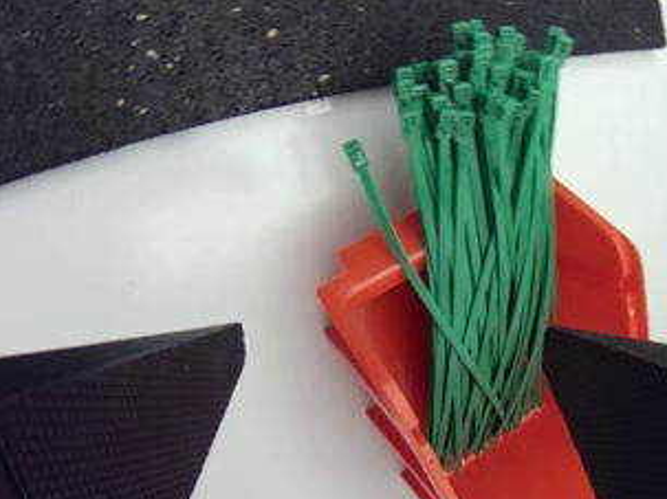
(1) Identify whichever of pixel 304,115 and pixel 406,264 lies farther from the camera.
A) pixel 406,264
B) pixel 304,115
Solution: B
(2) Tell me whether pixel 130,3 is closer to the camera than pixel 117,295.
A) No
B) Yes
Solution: B
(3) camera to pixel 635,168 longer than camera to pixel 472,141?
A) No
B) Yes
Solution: B
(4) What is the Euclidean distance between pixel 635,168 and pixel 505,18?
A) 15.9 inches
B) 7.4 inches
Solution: B
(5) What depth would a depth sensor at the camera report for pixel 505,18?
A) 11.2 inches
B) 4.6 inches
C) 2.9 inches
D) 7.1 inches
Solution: A
